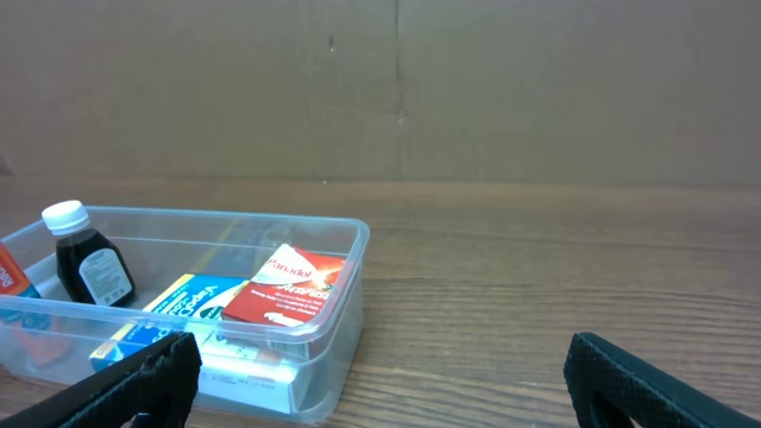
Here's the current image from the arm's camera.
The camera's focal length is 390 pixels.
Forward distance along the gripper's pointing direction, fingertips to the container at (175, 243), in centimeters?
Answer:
25.9 centimeters forward.
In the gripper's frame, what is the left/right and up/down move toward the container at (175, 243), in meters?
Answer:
You'd move 0.201 meters to the left and 0.114 meters down.
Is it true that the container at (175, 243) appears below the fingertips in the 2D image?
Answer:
No.
